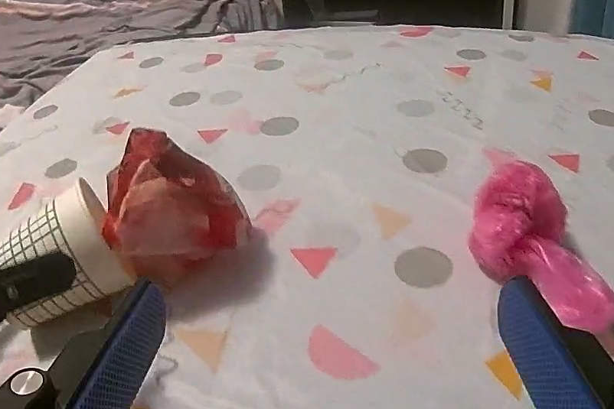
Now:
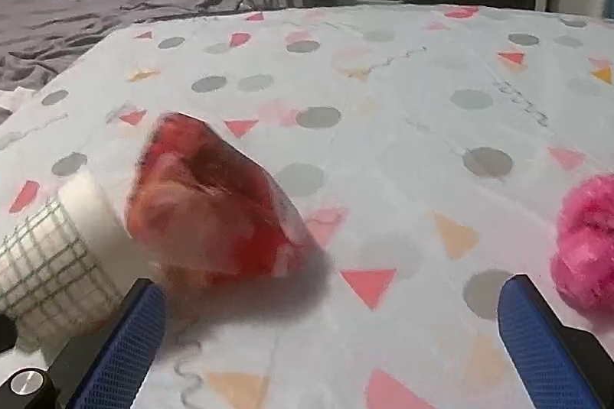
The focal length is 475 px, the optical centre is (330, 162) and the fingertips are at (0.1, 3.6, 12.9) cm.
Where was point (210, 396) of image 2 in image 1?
[180, 348]
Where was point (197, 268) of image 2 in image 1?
[171, 253]
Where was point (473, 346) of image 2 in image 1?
[401, 308]
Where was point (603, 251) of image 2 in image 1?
[508, 224]
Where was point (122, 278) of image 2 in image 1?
[103, 270]
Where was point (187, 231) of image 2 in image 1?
[162, 223]
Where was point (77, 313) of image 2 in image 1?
[65, 300]
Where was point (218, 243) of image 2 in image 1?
[188, 232]
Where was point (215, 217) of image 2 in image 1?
[186, 211]
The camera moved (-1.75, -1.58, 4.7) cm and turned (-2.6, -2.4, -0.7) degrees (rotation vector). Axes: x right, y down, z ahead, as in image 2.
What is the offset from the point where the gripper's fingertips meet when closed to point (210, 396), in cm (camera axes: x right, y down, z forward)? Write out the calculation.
Match in image 1: (180, 348)
Lens distortion: too large to triangulate
Estimated depth ≈ 18.0 cm
Right of the camera ≈ -5.1 cm
Down from the camera ≈ 10.0 cm
Offset = (right, down, depth) - fingertips = (-5.1, 10.0, 18.0) - (0.1, 3.6, 12.9) = (-5.2, 6.4, 5.1) cm
Is that point where the fingertips would close? no
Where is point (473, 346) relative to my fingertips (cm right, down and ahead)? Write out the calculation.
Match in image 1: (401, 308)
Lens distortion: too large to triangulate
Estimated depth ≈ 19.0 cm
Right of the camera ≈ 6.3 cm
Down from the camera ≈ 8.1 cm
Offset = (right, down, depth) - fingertips = (6.3, 8.1, 19.0) - (0.1, 3.6, 12.9) = (6.2, 4.5, 6.1) cm
Is that point where the fingertips would close? no
